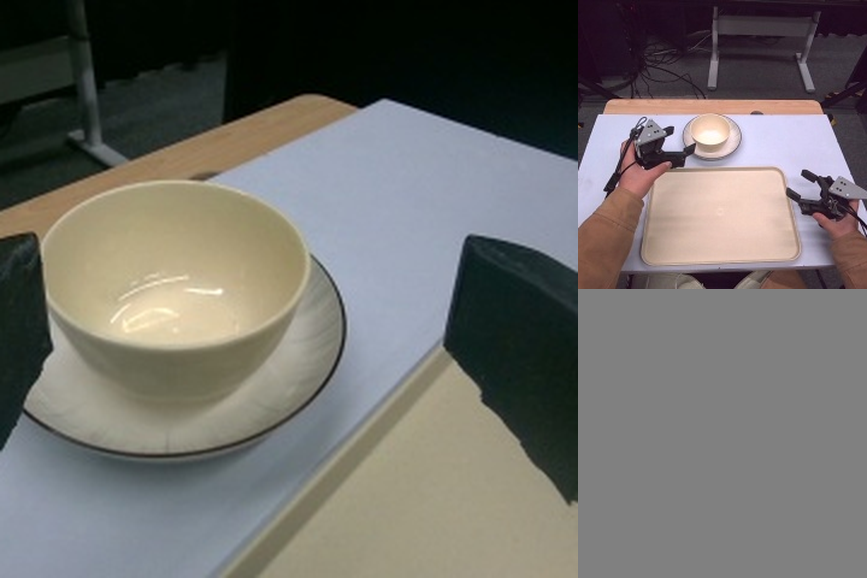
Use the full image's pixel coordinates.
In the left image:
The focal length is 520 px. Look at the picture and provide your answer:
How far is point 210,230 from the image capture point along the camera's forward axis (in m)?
0.281

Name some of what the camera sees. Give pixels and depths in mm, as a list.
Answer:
- cream bowl (176, 282): 296 mm
- white saucer (309, 362): 267 mm
- large beige tray (427, 507): 232 mm

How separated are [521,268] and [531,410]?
0.023 meters

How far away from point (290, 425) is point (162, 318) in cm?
9.3

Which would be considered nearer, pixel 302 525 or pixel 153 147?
pixel 302 525

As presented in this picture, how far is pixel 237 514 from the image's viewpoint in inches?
8.62

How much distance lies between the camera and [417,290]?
0.348m

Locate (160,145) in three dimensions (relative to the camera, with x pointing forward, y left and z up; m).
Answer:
(1.817, 0.462, 0.511)

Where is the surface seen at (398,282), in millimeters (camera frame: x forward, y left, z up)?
(351, -69, 4)

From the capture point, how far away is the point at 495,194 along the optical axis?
0.454 metres

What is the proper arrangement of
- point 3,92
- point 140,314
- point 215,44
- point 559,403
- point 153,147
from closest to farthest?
1. point 559,403
2. point 140,314
3. point 3,92
4. point 153,147
5. point 215,44

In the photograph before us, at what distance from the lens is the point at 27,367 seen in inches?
3.37

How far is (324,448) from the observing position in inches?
9.82

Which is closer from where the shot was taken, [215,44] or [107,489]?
[107,489]

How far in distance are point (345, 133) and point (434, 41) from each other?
0.452 meters

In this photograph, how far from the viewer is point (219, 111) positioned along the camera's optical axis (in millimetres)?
2072

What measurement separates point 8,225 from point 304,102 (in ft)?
1.212

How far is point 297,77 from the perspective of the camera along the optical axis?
3.627 feet
